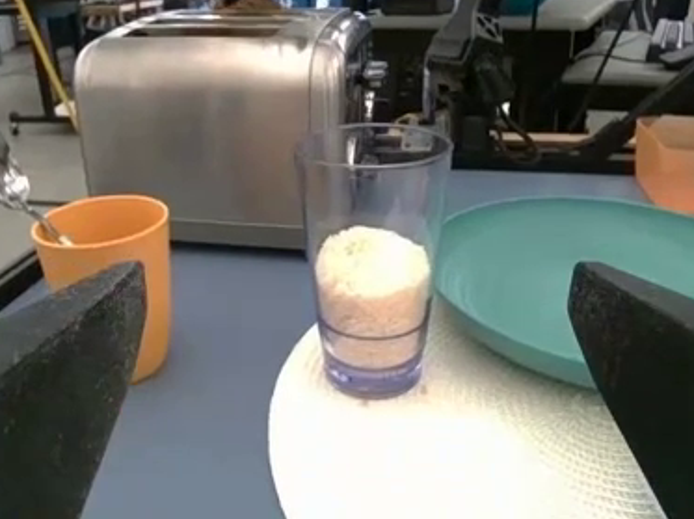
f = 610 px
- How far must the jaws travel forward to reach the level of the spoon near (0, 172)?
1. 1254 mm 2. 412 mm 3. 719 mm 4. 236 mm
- 4
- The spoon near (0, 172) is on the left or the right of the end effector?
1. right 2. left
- 2
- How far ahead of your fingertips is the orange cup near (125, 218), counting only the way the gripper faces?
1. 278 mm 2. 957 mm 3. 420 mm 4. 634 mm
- 1
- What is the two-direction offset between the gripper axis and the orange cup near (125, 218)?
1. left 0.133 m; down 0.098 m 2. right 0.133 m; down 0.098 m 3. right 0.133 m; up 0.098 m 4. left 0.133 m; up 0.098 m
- 1
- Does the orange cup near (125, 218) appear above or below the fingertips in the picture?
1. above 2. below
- 1
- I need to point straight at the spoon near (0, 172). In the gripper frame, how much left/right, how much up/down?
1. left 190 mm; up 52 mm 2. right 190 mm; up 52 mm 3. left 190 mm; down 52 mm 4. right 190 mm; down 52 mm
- 3
